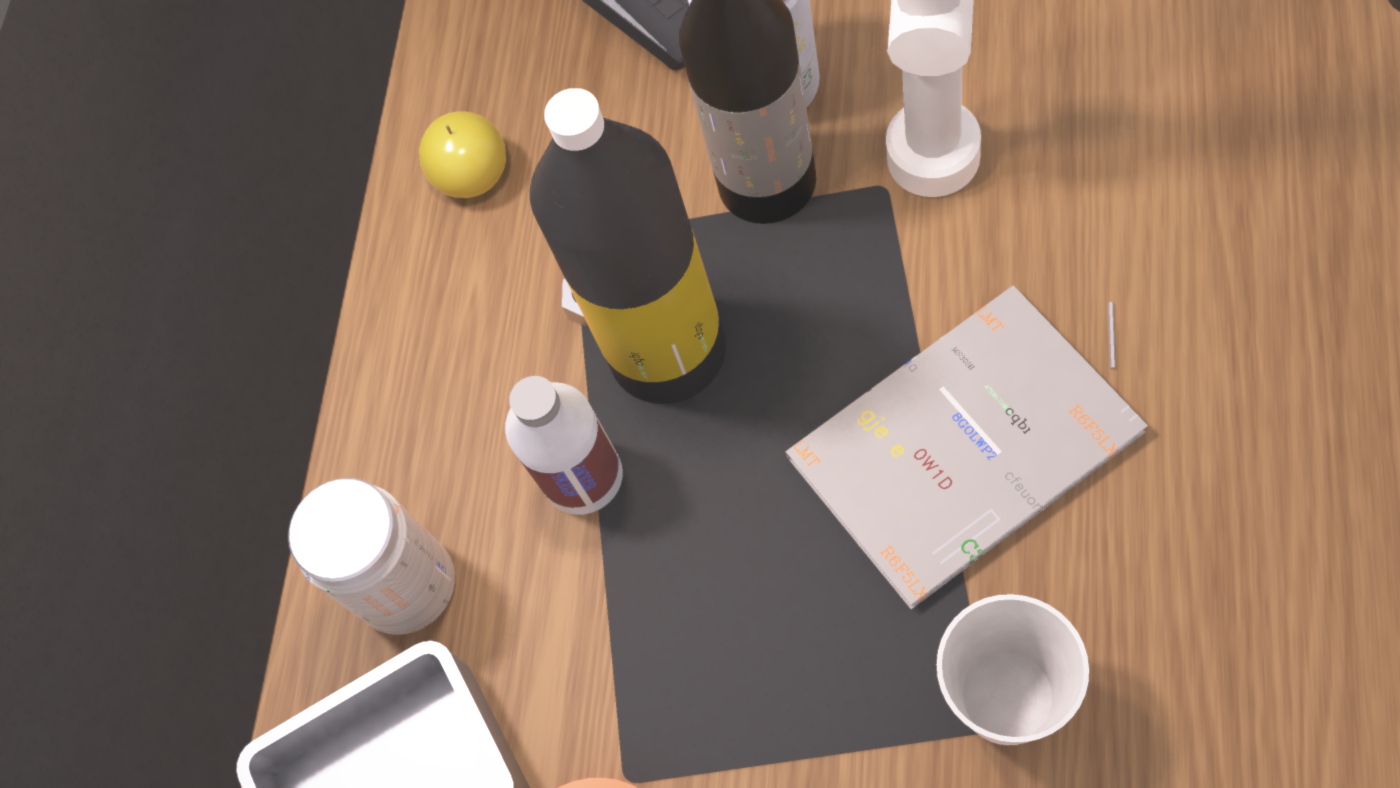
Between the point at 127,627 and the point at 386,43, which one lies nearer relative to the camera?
the point at 127,627

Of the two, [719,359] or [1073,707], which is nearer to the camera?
[1073,707]

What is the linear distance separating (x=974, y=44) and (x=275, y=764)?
0.74 metres

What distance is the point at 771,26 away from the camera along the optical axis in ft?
3.15

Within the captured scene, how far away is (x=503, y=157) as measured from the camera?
1.17 metres

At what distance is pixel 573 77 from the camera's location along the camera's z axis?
4.009 ft

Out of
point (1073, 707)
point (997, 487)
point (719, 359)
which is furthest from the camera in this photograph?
point (719, 359)

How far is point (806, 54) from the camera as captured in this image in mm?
1119

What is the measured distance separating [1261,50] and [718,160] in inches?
16.69

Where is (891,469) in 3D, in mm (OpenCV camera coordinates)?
(131, 52, 1035)

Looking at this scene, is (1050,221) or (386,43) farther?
(386,43)

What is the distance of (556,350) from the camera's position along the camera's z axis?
112.6 cm

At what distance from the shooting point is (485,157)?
3.760ft

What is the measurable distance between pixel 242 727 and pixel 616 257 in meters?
0.74

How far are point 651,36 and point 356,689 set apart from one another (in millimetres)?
551

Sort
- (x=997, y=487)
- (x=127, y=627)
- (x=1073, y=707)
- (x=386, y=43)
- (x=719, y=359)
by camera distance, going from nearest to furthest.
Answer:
1. (x=1073, y=707)
2. (x=997, y=487)
3. (x=719, y=359)
4. (x=127, y=627)
5. (x=386, y=43)

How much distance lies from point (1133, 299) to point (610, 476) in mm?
392

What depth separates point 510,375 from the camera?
1.12 meters

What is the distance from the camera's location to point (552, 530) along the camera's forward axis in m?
1.07

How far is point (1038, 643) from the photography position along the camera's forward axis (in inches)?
37.51

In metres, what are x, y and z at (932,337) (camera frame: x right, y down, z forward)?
(0.167, -0.041, 1.084)

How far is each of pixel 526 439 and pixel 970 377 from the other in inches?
12.37

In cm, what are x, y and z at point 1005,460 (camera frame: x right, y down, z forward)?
(20.8, 4.5, 102.6)
